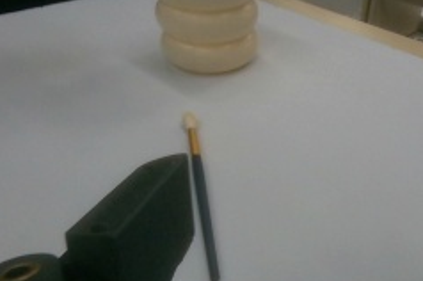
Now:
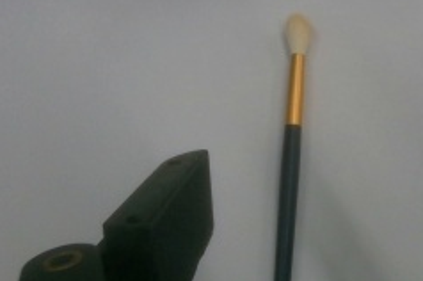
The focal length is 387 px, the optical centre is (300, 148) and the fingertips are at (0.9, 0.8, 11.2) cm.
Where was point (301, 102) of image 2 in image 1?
[198, 146]
